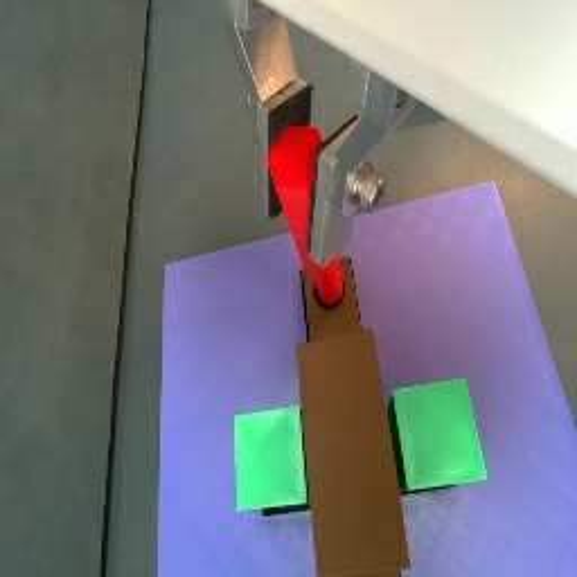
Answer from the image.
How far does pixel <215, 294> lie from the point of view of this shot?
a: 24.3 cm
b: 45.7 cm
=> a
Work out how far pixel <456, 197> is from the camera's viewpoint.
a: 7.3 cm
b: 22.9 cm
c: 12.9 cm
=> b
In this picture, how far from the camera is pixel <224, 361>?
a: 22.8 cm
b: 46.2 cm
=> a
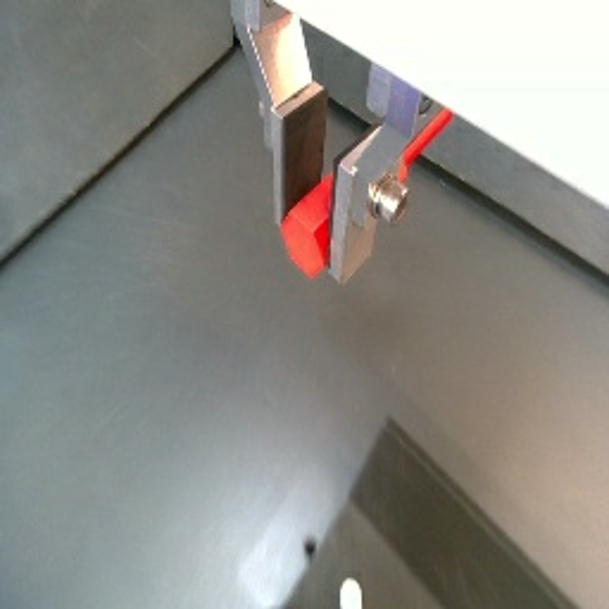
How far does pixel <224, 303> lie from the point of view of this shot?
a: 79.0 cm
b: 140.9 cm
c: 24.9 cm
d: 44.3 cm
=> c
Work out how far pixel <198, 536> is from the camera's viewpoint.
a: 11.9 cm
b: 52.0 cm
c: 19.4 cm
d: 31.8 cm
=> c
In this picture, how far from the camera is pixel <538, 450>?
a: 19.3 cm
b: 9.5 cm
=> a
